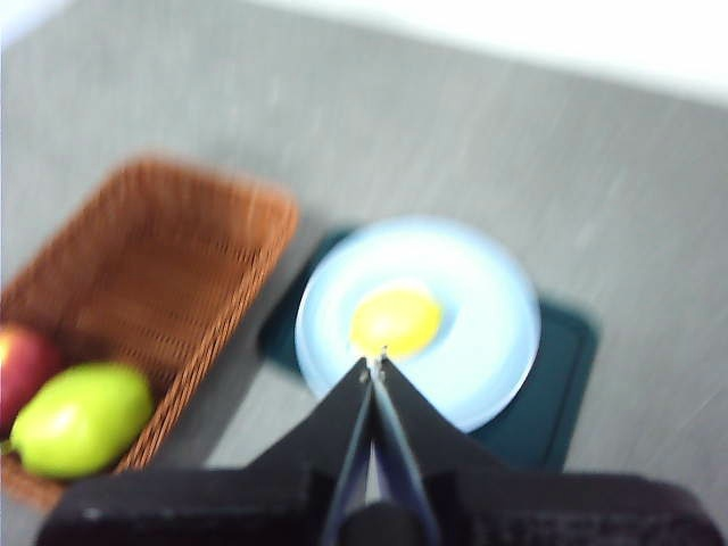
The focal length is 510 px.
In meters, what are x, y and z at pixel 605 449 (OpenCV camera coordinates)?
(0.177, 0.136, 0.393)

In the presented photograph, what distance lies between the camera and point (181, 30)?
2.444ft

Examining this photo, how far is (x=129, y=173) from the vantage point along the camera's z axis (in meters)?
0.490

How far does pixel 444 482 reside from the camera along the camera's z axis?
0.206 feet

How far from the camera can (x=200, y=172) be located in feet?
1.585

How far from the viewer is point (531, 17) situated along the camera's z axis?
66.2cm

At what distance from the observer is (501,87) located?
2.131ft

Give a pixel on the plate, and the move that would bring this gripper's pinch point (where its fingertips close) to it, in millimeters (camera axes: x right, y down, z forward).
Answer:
(489, 329), offset (99, 20, 316)

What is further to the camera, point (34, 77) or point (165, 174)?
point (34, 77)

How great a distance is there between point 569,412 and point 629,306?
12.5cm

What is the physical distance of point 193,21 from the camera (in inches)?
29.73

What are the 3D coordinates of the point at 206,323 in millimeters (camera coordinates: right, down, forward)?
(-148, 47, 457)

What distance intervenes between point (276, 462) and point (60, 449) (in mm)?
327

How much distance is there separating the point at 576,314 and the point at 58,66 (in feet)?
2.406

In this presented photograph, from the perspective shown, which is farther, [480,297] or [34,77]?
[34,77]

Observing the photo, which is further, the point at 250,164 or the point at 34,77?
the point at 34,77

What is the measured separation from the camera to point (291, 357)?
440 mm

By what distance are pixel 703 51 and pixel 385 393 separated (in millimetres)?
692
